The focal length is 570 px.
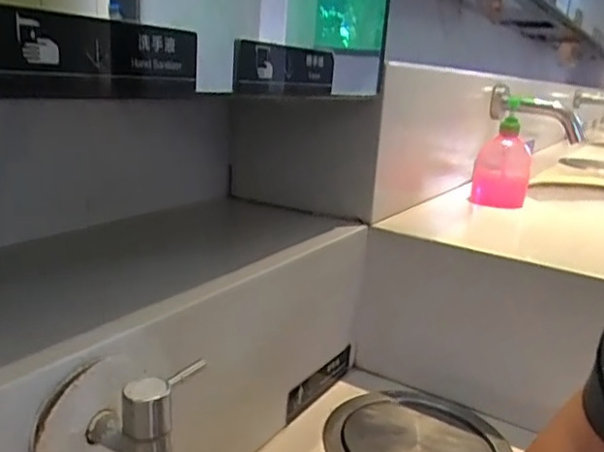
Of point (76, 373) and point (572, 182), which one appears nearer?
point (76, 373)

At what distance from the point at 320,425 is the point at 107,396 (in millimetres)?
315

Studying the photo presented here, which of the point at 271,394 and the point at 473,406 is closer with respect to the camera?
the point at 271,394

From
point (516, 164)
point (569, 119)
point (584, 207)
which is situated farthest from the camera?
point (584, 207)

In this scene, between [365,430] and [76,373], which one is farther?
[365,430]

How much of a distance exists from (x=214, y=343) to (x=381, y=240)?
281 millimetres

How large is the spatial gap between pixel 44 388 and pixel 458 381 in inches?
19.74

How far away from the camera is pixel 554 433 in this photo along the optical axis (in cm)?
33.9

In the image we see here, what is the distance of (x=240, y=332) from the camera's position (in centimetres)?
51.9

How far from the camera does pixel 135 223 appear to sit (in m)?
0.660

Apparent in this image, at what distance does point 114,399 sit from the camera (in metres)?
0.379

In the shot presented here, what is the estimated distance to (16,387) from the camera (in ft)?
1.071

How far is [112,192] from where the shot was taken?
1.811 ft

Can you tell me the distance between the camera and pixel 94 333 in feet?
1.267

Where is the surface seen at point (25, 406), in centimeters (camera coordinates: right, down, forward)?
(-16.2, 10.6, 33.4)

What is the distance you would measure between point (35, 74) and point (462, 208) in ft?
3.162

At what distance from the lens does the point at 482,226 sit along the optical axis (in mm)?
1191

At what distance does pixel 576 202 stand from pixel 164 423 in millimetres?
1128

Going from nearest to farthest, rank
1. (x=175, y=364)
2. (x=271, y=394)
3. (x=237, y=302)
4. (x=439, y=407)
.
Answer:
(x=175, y=364) < (x=237, y=302) < (x=271, y=394) < (x=439, y=407)

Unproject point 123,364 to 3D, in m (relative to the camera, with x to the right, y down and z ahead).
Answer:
(-0.121, 0.093, 0.385)

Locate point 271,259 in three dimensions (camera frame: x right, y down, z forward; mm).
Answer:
(-30, 33, 552)

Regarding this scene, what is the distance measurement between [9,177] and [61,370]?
18.5 centimetres

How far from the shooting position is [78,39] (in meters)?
0.353
